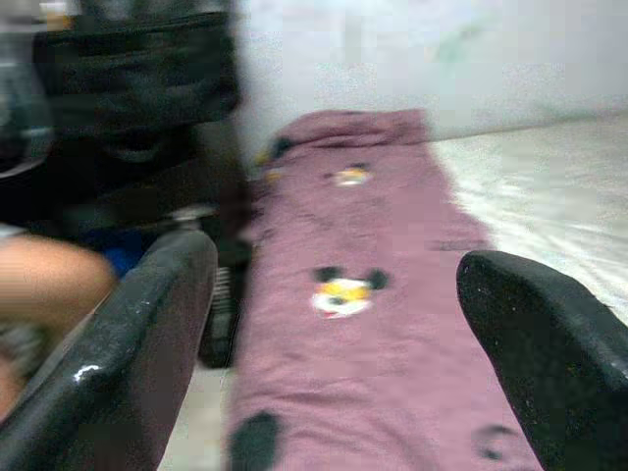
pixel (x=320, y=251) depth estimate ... 802 mm.
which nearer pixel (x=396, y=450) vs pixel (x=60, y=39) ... Pixel (x=396, y=450).
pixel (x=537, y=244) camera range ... 749 mm.
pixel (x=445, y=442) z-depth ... 441 mm.
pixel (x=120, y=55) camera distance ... 830 mm.
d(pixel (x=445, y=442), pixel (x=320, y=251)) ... 432 mm.
